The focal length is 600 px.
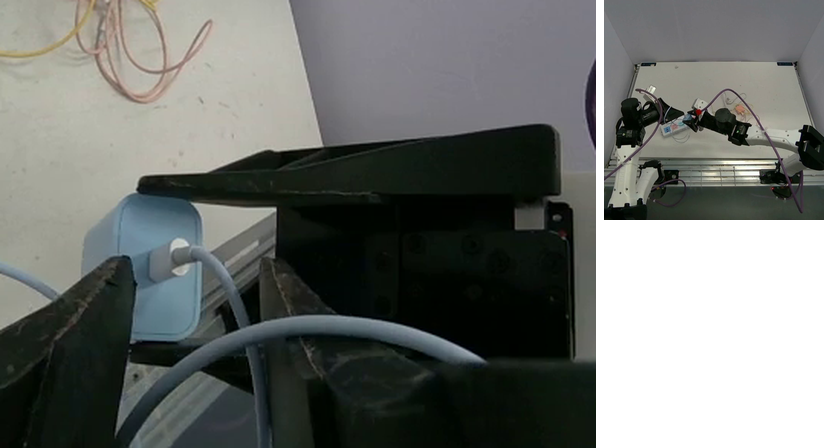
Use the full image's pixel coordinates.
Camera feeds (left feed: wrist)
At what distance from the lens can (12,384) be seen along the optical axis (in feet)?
0.216

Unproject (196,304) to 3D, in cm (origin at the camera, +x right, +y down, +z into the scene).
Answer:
(-2.9, 2.3, 17.0)

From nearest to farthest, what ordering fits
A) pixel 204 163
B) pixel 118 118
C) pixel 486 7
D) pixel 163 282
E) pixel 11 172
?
pixel 163 282
pixel 11 172
pixel 118 118
pixel 204 163
pixel 486 7

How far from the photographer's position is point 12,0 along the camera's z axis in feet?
1.388

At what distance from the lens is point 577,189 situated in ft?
0.646

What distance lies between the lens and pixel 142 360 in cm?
16.3

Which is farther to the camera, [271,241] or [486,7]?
[486,7]

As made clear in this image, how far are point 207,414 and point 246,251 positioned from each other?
0.183m

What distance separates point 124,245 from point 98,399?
0.217 feet

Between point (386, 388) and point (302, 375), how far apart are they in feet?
0.034

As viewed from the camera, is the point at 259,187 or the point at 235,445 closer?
the point at 259,187

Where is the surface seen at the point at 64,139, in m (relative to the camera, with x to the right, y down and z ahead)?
(-0.186, -0.067, 0.459)

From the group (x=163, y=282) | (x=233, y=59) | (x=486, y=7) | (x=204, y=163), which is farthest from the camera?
(x=486, y=7)

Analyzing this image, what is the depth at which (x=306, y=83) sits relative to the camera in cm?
85.9

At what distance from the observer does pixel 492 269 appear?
0.648ft

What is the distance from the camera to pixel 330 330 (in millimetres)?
97

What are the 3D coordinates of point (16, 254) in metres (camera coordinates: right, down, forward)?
(-0.202, 0.022, 0.409)

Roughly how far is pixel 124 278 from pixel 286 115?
0.685m

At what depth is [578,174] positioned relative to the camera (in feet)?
0.647

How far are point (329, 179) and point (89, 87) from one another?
373 millimetres

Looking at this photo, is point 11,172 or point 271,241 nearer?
point 11,172

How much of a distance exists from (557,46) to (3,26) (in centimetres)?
65.0

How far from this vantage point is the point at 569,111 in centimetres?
79.5
